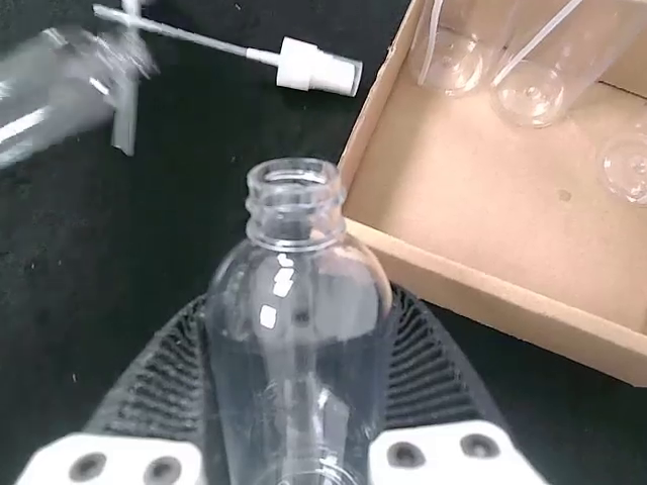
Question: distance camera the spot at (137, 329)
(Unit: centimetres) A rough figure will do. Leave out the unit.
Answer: 21

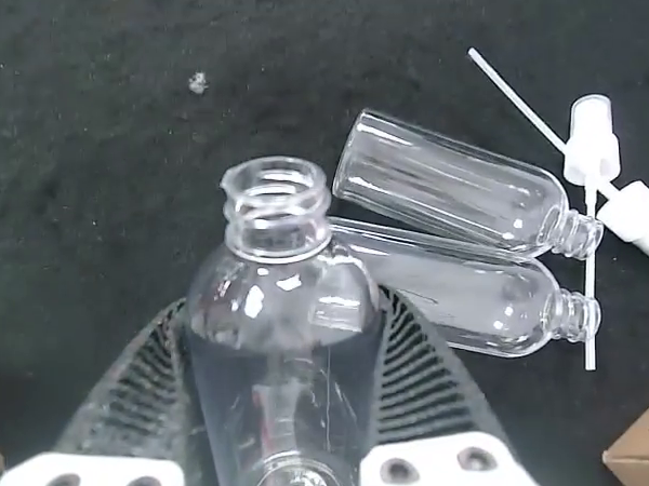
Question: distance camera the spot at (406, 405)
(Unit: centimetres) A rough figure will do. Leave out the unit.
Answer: 9

